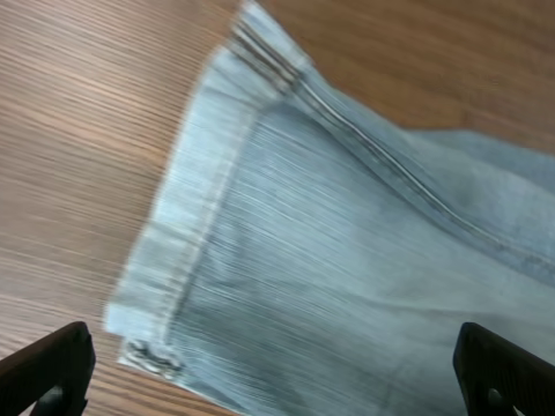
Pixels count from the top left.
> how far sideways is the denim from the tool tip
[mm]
right 45 mm
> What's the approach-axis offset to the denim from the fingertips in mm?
129 mm
